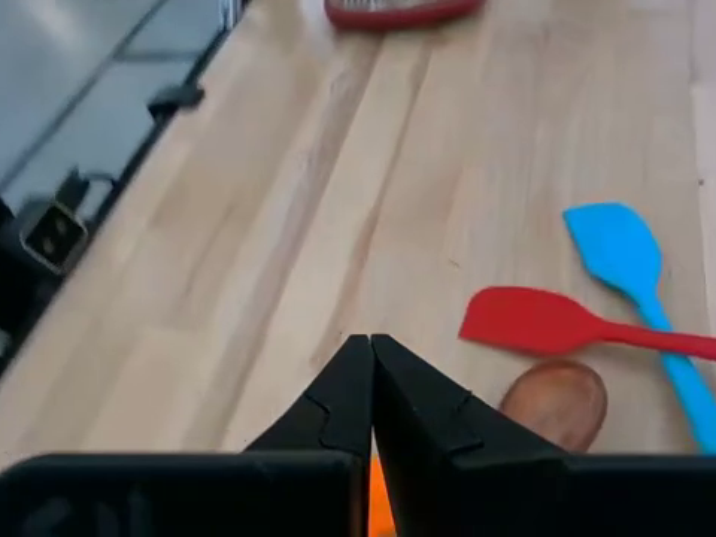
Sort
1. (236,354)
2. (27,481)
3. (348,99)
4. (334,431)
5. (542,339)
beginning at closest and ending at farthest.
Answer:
1. (27,481)
2. (334,431)
3. (542,339)
4. (236,354)
5. (348,99)

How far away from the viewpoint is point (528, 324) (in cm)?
26.9

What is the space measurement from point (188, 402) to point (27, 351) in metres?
0.146

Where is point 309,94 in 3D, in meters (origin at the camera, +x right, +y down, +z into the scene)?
(-0.045, -0.158, 0.439)

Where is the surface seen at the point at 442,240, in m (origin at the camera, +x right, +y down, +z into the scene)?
(0.054, -0.018, 0.321)

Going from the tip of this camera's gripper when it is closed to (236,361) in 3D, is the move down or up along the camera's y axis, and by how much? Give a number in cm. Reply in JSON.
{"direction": "down", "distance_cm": 3.9}

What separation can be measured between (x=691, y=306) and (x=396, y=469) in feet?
0.821

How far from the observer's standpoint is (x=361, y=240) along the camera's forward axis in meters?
0.333

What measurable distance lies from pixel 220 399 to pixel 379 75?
30.9 cm

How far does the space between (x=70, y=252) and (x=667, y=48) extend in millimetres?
486

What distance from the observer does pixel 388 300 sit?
30.3 centimetres

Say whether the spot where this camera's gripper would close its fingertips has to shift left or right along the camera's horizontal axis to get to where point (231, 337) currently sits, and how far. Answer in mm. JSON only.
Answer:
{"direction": "left", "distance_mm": 84}

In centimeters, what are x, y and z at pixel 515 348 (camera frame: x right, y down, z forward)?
(8.5, 4.3, 26.8)

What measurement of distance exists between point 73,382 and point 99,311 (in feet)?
0.182

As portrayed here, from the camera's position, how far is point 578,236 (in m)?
0.298

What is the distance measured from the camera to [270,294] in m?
0.321

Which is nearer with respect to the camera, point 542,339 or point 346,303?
point 542,339

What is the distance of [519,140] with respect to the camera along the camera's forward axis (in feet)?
1.170

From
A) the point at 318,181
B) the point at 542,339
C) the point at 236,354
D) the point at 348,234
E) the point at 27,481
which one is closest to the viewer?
the point at 27,481

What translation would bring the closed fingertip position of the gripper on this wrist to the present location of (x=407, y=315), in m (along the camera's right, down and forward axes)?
(0.028, 0.009, 0.185)

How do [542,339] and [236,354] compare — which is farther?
[236,354]

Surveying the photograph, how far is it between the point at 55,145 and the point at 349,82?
6.745ft

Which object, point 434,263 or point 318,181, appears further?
point 318,181

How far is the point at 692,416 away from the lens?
22.3 centimetres

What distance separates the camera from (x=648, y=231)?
0.290 meters

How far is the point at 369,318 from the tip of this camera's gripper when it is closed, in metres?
0.189

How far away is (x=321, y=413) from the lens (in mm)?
67
